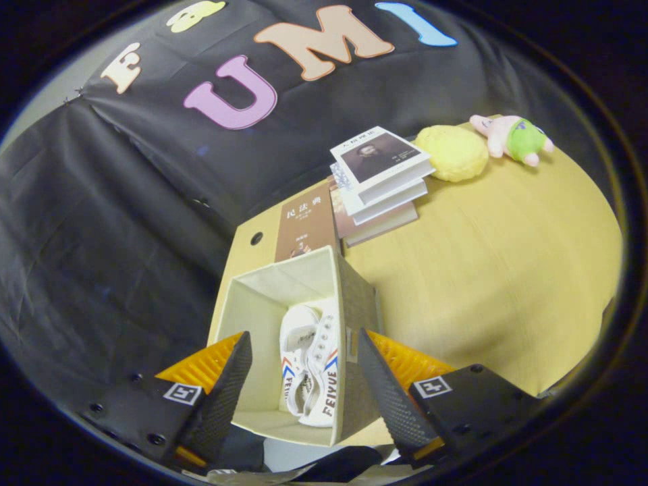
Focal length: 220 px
> what is distance of the spot at pixel (399,285) to the camera
about 36.6 cm
> Which is nearer to us in this shot, the spot at pixel (276,389) or the spot at pixel (212,227)?
the spot at pixel (276,389)
> Which of the two, the spot at pixel (343,94) or the spot at pixel (447,361), is further from the camera?
the spot at pixel (343,94)
> Can you tell me whether the spot at pixel (468,336) or the spot at pixel (309,104) is closer to the camera?
the spot at pixel (468,336)
> I'd like to know the distance between the spot at pixel (212,227) and the spot at pixel (309,104).
about 70.9 cm
